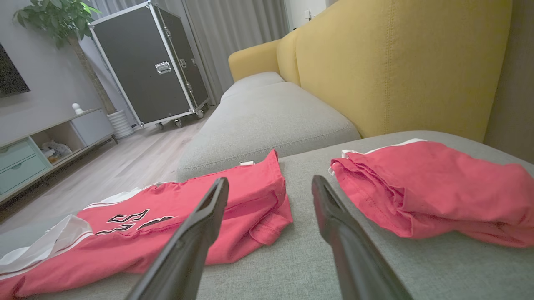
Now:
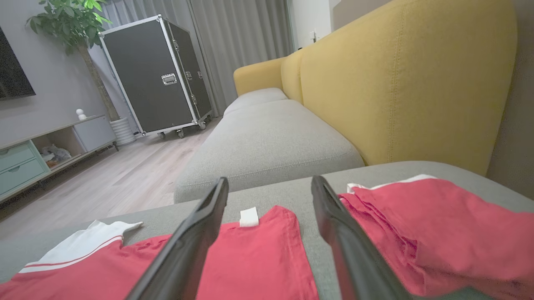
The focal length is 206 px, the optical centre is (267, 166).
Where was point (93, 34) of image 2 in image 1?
[82, 25]
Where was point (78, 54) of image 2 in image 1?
[69, 47]
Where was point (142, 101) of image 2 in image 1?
[138, 91]
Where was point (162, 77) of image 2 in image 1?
[156, 66]
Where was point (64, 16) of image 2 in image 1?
[51, 8]
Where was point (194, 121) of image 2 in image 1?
[191, 110]
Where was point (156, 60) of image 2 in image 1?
[149, 49]
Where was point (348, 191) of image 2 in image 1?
[343, 156]
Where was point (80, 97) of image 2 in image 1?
[75, 91]
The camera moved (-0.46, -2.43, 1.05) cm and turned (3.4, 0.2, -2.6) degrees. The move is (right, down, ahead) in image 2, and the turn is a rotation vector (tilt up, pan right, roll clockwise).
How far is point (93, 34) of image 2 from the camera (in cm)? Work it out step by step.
Match in image 1: (82, 25)
Lens distortion: too large to triangulate
Depth by eye ≈ 233.6 cm
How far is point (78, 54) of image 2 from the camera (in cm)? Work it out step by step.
Match in image 1: (69, 47)
Lens distortion: too large to triangulate
Depth by eye ≈ 264.9 cm
